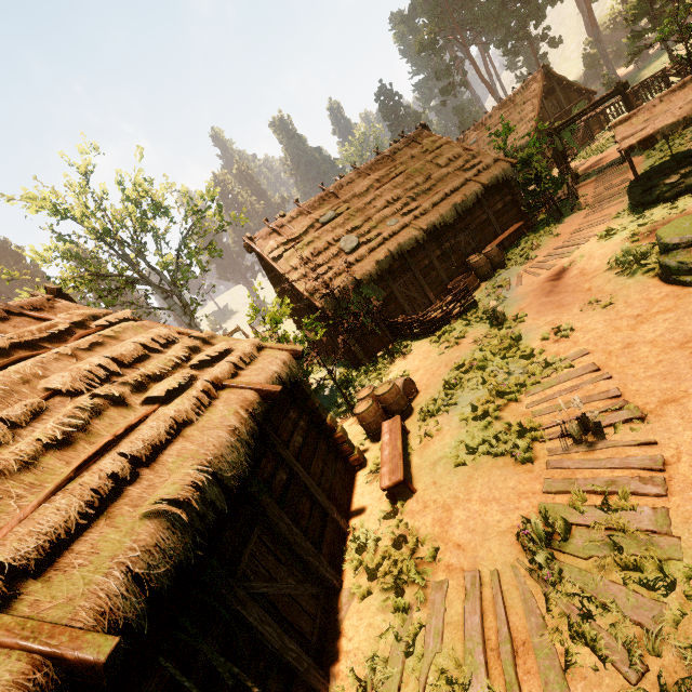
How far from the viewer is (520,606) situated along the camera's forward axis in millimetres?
4262

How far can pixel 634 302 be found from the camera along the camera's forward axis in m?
7.99

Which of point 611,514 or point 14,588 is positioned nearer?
point 14,588

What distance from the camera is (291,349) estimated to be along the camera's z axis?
8195 millimetres

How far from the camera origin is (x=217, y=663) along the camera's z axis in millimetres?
3545

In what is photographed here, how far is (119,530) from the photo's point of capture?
11.4 ft

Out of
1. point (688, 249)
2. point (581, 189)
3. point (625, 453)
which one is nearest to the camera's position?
point (625, 453)

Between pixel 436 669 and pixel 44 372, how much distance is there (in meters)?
7.03

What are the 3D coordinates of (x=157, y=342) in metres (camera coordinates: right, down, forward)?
(-4.11, -0.08, 7.54)

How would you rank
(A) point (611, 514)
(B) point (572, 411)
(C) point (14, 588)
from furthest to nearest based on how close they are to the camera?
(B) point (572, 411) → (A) point (611, 514) → (C) point (14, 588)

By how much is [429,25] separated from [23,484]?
7214cm

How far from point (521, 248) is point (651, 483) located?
14123mm

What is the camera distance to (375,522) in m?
6.84

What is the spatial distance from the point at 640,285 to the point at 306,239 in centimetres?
1291

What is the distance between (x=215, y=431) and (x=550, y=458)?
17.8ft

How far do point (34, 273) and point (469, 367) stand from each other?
253 ft

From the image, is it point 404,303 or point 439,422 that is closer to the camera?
point 439,422

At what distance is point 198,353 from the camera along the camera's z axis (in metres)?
7.39

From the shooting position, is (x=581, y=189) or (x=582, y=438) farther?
(x=581, y=189)

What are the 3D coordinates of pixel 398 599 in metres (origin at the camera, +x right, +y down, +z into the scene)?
(0.76, 3.70, 5.05)

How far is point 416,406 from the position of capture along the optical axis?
32.0ft

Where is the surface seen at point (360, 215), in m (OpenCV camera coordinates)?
(0.73, -6.47, 17.19)

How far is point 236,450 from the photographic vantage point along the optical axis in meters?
5.08
